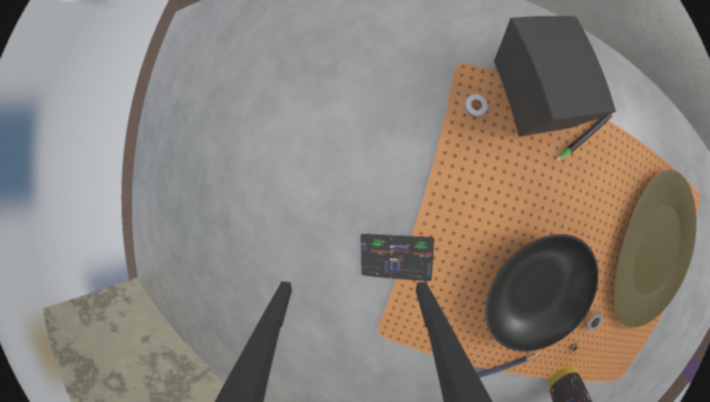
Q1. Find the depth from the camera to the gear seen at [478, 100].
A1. ~0.208 meters

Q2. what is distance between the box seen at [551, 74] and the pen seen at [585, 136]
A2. ~0.118 meters

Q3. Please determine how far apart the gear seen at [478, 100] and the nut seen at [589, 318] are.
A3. ~0.313 meters

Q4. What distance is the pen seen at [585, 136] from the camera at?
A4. ~0.165 meters

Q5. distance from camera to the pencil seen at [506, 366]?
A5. ~0.218 meters

